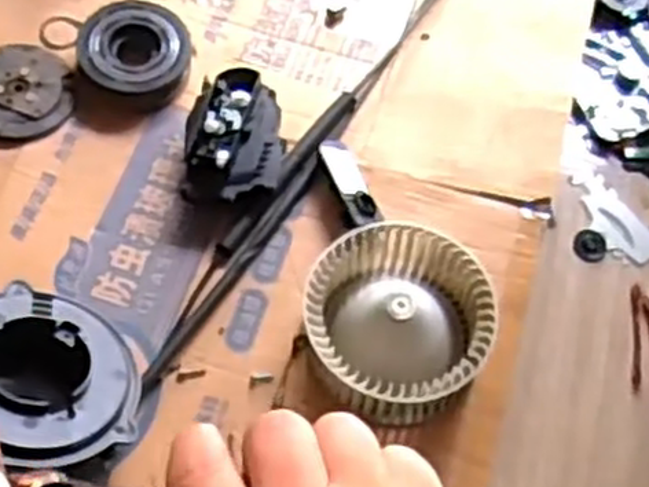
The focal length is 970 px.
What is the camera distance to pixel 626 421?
0.815 metres

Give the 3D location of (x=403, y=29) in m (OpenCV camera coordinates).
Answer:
(0.079, -0.215, 0.971)

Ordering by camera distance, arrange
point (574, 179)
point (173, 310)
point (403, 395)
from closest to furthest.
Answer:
point (403, 395)
point (173, 310)
point (574, 179)

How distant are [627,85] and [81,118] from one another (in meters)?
0.526

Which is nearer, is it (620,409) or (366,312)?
(366,312)

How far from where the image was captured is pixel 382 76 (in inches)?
37.11

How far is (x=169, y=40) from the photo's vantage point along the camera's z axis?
89.7 centimetres

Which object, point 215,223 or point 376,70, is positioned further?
point 376,70

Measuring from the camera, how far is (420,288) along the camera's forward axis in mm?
775

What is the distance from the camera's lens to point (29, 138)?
0.862 meters

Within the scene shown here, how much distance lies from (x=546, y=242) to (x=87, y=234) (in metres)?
0.409

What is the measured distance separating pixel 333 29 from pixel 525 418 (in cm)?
41.3

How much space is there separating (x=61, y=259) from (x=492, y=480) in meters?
0.396

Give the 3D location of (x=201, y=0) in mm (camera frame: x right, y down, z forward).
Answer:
(-126, -249, 977)

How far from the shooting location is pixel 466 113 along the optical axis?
0.922m

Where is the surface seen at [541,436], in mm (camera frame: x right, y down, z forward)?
(173, 155, 805)

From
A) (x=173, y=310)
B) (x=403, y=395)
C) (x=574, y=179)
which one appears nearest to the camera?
(x=403, y=395)

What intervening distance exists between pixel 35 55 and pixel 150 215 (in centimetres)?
20.6

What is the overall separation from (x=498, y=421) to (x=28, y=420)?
0.365m

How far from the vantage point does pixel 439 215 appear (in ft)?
2.787

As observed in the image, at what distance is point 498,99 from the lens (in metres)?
0.929

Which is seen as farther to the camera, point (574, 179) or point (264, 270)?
point (574, 179)

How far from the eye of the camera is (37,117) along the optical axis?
2.852 feet
